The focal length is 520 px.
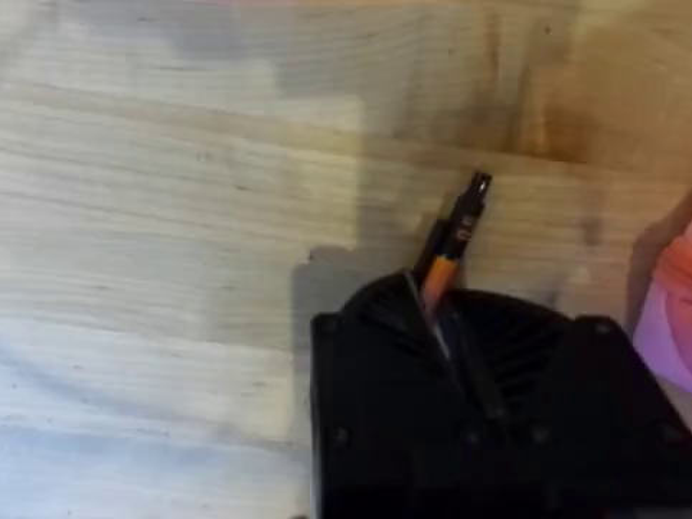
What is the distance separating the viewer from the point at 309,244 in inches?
8.04

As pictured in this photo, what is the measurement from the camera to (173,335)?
210mm

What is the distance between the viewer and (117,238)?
0.645 feet

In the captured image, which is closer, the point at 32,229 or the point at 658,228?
the point at 32,229

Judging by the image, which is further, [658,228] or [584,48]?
[658,228]

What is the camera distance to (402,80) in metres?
0.190

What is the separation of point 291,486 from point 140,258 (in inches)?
4.83

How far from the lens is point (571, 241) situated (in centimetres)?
21.3

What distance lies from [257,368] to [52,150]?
0.378ft

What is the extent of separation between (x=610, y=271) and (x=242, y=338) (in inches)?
5.91

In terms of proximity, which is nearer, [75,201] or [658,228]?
[75,201]

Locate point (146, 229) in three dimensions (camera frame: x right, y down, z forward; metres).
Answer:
(-0.077, -0.011, 0.197)

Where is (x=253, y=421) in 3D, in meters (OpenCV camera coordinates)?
(-0.040, 0.070, 0.225)

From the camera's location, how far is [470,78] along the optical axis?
19.2 centimetres

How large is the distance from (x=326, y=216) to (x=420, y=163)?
0.132 feet

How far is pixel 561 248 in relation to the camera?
214 mm

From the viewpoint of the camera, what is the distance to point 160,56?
0.180 metres

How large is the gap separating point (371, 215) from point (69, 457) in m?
0.169

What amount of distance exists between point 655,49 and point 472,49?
0.065m

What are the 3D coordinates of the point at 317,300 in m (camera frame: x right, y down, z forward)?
(-0.012, 0.017, 0.211)

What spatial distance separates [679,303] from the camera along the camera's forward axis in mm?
194
